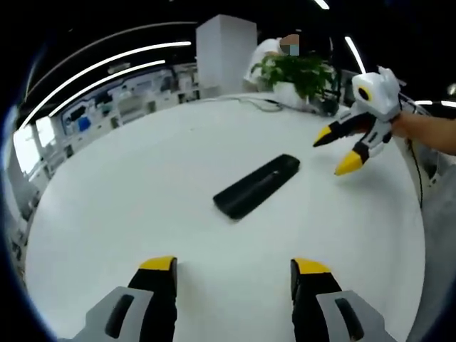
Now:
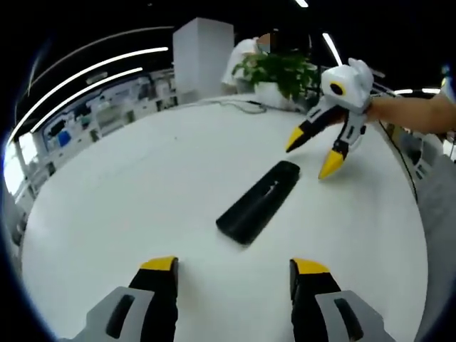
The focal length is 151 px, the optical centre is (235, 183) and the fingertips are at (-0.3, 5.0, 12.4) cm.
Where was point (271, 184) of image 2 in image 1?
[269, 173]
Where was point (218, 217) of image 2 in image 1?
[215, 196]
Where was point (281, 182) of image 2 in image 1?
[280, 172]
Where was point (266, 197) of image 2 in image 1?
[262, 183]
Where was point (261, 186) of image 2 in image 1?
[259, 173]
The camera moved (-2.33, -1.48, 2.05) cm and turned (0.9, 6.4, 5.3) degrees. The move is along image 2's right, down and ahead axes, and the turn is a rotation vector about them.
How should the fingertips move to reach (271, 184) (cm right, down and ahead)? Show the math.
Same point in image 1: (269, 173)
Lens distortion: small
With the camera's turn undone = (269, 173) rotated by (-0.9, -6.4, -5.3) degrees = (251, 173)
Parallax in x = 251 − 271 = -20 px
Pixels from centre = 251 − 235 = 16 px
Depth = (focal length × move right − pixels from centre × move ahead) ÷ parallax = (151 × (-2.33) − 16 × 2.05) ÷ (-20) = (-351.83 − 32.8) ÷ (-20) = -384.63 ÷ (-20) = 19.2 cm
Right of the camera = (x − centre x) × depth ÷ focal length = (271 − 235) × 19.2 ÷ 151 = 4.6 cm
Down from the camera = (y − centre y) × depth ÷ focal length = (184 − 183) × 19.2 ÷ 151 = 0.1 cm
Offset = (right, down, depth) − fingertips = (4.6, 0.1, 19.2) − (-0.3, 5.0, 12.4) = (4.9, -4.9, 6.8) cm
Between the fingers? no
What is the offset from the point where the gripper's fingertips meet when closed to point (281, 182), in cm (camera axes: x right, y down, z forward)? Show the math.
Same point in image 1: (280, 172)
Lens distortion: small
With the camera's turn undone = (280, 172) rotated by (-0.9, -6.4, -5.3) degrees = (261, 171)
Parallax in x = 261 − 281 = -20 px
Pixels from centre = 261 − 235 = 26 px
Depth = (focal length × move right − pixels from centre × move ahead) ÷ parallax = (151 × (-2.33) − 26 × 2.05) ÷ (-20) = (-351.83 − 53.3) ÷ (-20) = -405.13 ÷ (-20) = 20.3 cm
Right of the camera ≈ 6.3 cm
Down from the camera ≈ -0.1 cm
Offset = (right, down, depth) − fingertips = (6.3, -0.1, 20.3) − (-0.3, 5.0, 12.4) = (6.6, -5.1, 7.9) cm
Between the fingers? no
